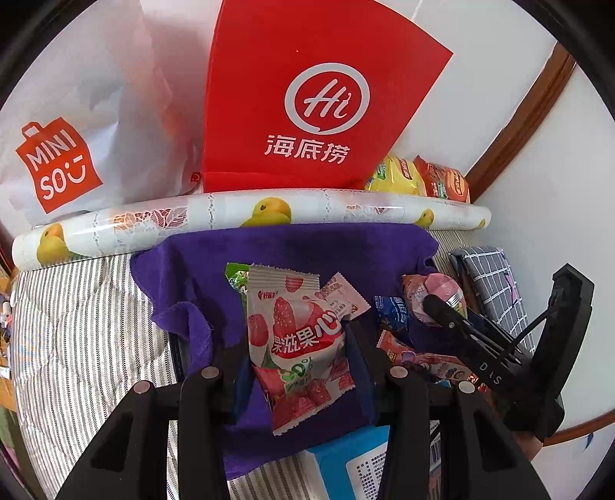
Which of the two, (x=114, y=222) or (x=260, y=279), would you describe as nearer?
(x=260, y=279)

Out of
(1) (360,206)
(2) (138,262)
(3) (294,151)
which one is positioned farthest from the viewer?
(1) (360,206)

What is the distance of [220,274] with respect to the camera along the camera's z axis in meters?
0.224

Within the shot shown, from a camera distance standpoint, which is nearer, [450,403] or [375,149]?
[450,403]

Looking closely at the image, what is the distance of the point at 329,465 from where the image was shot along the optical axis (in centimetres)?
12.6

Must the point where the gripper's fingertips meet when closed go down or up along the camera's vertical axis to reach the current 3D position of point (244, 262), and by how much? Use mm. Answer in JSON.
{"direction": "up", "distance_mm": 40}

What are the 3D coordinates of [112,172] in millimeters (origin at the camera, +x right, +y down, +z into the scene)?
(-171, -85, 146)

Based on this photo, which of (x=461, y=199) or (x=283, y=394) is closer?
(x=283, y=394)

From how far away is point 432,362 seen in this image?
0.206 m

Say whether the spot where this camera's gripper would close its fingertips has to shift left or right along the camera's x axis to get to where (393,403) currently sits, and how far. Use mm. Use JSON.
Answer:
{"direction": "right", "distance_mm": 30}

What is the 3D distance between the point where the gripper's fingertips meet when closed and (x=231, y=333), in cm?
10.4

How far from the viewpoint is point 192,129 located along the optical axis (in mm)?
227

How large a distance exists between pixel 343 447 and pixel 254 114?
289mm

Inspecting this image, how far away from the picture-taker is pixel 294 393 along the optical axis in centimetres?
8.8

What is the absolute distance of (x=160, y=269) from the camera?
0.187 m

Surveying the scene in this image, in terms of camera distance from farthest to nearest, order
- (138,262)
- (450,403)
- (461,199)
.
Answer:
(461,199), (138,262), (450,403)

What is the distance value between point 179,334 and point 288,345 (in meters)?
0.122

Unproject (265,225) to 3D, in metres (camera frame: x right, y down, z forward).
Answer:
(-0.039, -0.043, 0.235)

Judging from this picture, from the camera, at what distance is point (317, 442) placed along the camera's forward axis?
14.8 cm

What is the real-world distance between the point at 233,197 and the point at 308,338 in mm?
165

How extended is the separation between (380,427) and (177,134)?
0.338 m

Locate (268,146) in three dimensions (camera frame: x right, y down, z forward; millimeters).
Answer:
(-37, -127, 224)

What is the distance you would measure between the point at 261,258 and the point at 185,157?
0.154 m

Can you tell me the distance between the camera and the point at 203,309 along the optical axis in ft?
0.673

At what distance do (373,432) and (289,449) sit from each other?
6.7 cm

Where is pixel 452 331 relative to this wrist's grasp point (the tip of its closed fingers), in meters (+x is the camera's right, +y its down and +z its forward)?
(0.124, 0.018, 0.033)

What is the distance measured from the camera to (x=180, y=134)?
203mm
